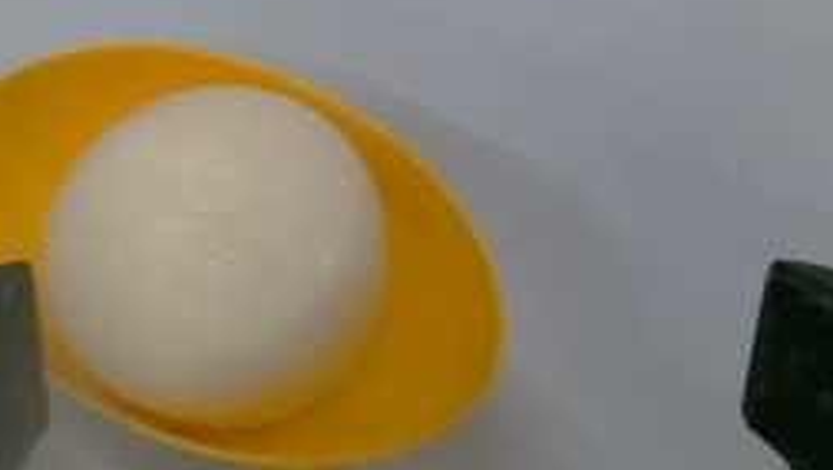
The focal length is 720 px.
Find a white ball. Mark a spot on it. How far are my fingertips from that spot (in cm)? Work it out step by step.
Where the fingertips would meet: at (382, 279), depth ≈ 11.2 cm
White ball: at (216, 223), depth ≈ 13.2 cm
Ahead = object depth − fingertip depth = 13.2 − 11.2 = 2.0 cm
Right of the fingertips ≈ -2.9 cm
Down from the fingertips ≈ -0.9 cm
Total distance = √(ahead² + right² + down²) = √(2.0² + (-2.9)² + (-0.9)²) = 3.6 cm
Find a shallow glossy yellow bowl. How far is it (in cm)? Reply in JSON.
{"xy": [18, 137], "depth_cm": 16.5}
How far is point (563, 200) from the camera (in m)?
0.190
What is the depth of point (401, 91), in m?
0.211
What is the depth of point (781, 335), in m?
0.082
